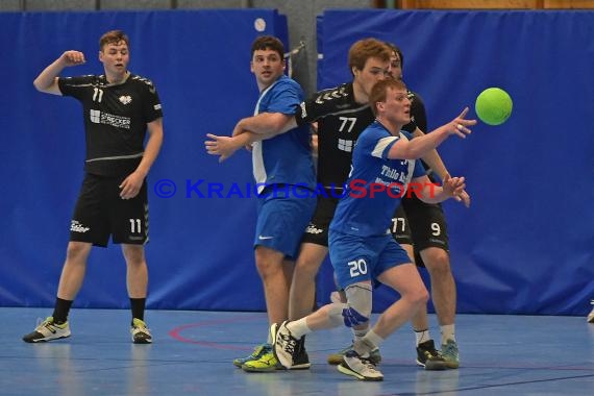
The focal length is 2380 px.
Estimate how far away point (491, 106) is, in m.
14.054
